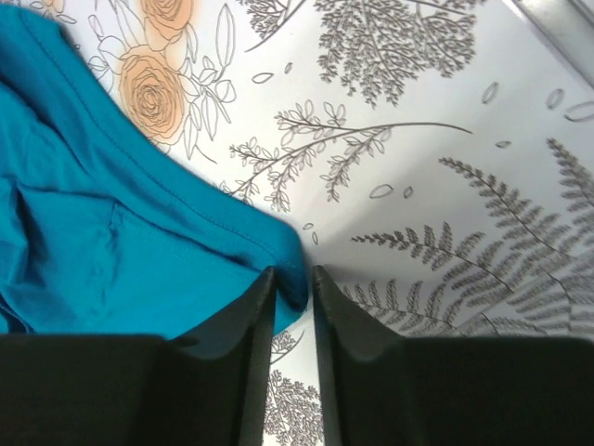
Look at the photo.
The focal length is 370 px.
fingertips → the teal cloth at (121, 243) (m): 0.11
